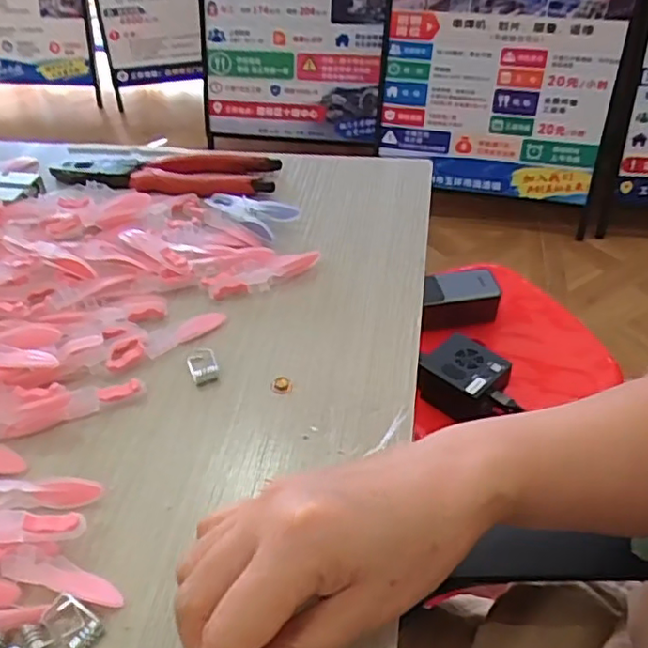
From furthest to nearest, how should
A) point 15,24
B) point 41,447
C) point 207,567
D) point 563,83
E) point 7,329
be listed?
1. point 15,24
2. point 563,83
3. point 7,329
4. point 41,447
5. point 207,567

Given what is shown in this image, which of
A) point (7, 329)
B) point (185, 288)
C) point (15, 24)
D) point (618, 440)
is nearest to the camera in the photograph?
point (618, 440)

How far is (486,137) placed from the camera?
1624 millimetres

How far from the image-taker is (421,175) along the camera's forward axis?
1.620 feet

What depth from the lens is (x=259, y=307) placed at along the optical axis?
389 millimetres

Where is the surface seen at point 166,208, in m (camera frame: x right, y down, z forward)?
(-0.118, -0.086, 0.463)

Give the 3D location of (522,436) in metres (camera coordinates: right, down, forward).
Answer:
(0.085, 0.048, 0.264)

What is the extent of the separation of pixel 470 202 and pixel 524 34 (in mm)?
428

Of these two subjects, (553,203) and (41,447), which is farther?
(553,203)

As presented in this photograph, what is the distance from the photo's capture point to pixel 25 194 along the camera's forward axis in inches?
19.18

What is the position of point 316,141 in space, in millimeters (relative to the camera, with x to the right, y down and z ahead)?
(-23, -584, 1976)

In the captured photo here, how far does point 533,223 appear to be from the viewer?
1.652 metres

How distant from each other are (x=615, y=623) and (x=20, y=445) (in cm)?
36.5

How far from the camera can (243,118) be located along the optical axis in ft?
6.566

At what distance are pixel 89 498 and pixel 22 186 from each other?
0.306 m

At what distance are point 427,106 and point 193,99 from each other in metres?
1.314

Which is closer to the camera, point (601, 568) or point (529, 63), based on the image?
point (601, 568)

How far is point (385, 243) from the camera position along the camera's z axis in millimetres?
437

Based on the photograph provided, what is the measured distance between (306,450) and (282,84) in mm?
1830

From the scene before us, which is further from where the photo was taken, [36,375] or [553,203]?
[553,203]

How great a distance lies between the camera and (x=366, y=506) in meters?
0.215

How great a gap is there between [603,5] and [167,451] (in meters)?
1.729

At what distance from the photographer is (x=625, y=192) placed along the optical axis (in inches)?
64.49
